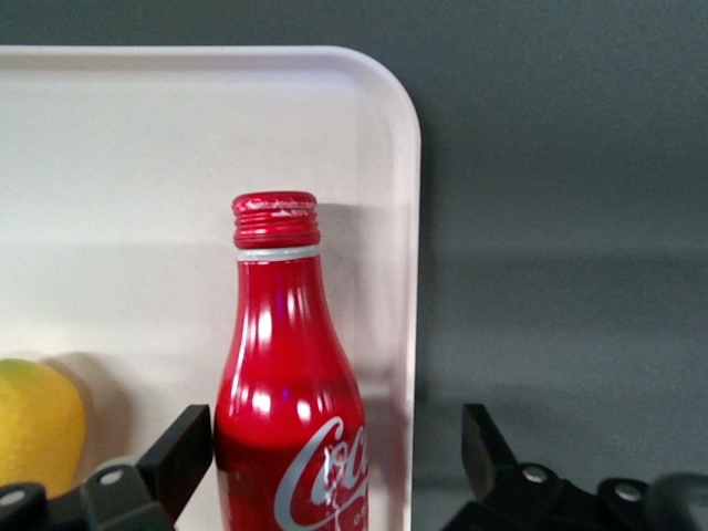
> Say the depth of the point at (x=607, y=366).
17.7 cm
> How far back from the lens is the coke bottle near (x=290, y=376)?
12.9 cm
> What's the z-distance of the beige tray near (x=133, y=166) from the camera?
17.4 cm
> Estimate depth: the point at (x=495, y=222).
17.4 cm
> What's the as-the-crow-flies distance from the coke bottle near (x=290, y=376) to the beige tray near (x=133, y=166)?
11.3 cm
> I want the one farther from the camera, the point at (x=356, y=392) or the point at (x=308, y=75).
the point at (x=308, y=75)
> What's the distance between the point at (x=495, y=222) and the point at (x=344, y=229)?
6.1 cm
> Kindly provide the distance between the point at (x=664, y=321) and the point at (x=607, y=366).
3.0 cm
